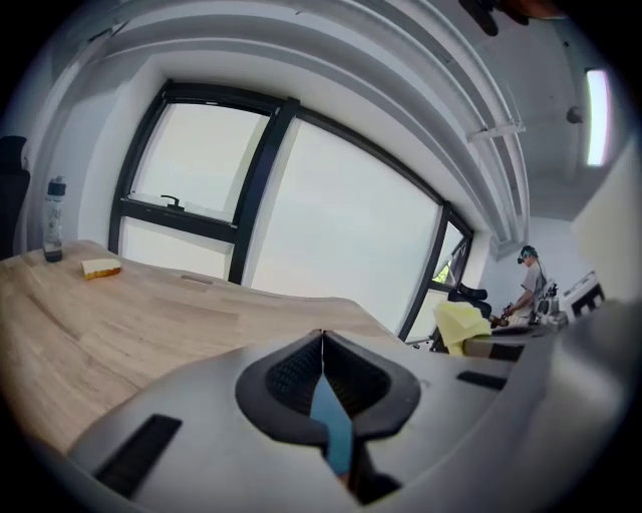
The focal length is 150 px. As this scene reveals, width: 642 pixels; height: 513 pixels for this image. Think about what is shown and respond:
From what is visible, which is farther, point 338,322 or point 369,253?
point 369,253

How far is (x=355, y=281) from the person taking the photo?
115.0 cm

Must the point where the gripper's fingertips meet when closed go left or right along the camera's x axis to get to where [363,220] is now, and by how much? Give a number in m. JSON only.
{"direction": "right", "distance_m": 0.315}

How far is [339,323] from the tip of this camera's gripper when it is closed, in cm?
40.5

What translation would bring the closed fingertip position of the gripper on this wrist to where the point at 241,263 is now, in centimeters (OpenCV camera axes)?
(-43.9, -1.5, 67.0)

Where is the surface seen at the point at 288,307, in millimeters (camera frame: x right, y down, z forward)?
(-106, 173, 492)

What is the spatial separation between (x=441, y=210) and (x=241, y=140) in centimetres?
184.7

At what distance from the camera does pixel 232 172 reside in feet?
2.48

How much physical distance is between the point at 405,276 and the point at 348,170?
3.451ft

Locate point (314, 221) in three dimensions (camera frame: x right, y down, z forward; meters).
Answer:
(-0.033, -0.223, 0.968)

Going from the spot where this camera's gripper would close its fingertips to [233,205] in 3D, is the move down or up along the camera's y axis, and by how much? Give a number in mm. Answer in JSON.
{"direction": "up", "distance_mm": 350}

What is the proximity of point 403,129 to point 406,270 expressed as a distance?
1127mm

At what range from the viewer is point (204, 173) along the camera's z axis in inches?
27.66

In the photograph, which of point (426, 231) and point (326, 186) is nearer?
point (326, 186)

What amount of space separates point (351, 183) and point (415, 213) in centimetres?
69.9

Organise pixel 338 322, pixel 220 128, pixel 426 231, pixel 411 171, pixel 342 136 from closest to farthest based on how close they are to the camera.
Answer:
pixel 338 322
pixel 220 128
pixel 342 136
pixel 411 171
pixel 426 231

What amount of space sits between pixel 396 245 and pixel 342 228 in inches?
21.15

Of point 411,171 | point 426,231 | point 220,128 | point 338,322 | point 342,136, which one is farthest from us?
point 426,231

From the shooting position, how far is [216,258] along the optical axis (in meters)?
0.79

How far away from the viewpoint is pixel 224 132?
2.213 feet

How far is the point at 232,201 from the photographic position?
0.79 meters

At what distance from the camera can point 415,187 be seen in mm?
1167

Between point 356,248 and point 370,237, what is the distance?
0.476 feet

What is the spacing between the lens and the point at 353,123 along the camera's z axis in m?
0.79

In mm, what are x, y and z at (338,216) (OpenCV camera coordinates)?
(129, -269, 1011)

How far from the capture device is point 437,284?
4.615 feet

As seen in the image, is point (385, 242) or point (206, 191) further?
point (385, 242)
